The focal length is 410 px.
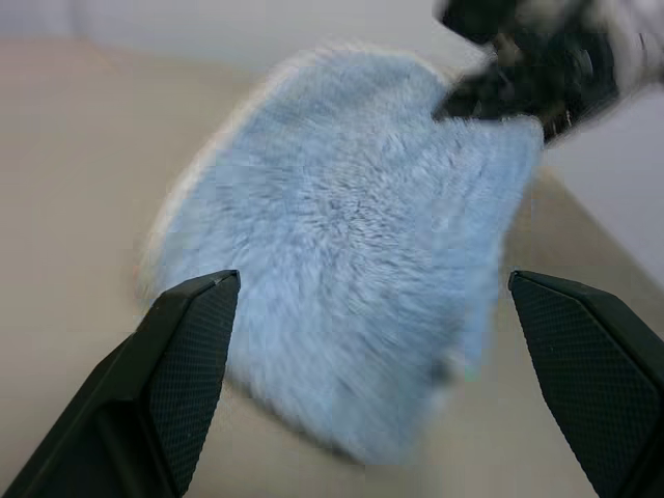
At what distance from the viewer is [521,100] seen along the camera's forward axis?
21.3 centimetres

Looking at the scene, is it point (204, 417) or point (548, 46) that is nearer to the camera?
point (204, 417)

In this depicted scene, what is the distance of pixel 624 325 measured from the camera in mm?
70

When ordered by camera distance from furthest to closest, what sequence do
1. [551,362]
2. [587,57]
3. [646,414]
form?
[587,57] → [551,362] → [646,414]

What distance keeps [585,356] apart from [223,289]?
7.6 centimetres

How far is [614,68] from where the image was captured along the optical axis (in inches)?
7.89

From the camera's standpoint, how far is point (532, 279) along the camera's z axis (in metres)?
0.095

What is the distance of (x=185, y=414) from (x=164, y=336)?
0.59 inches

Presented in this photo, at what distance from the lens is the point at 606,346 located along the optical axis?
2.74 inches

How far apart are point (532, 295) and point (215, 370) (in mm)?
73

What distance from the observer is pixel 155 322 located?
0.235 ft

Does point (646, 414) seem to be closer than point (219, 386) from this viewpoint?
Yes

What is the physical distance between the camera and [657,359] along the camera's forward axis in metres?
0.063

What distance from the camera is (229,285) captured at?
3.91 inches

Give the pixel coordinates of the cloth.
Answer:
(352,239)

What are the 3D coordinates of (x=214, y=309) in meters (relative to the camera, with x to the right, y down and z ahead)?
(-0.025, 0.013, 0.088)

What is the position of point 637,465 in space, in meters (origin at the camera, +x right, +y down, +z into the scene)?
(0.047, 0.033, 0.062)

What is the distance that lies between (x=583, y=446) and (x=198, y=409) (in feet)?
0.236
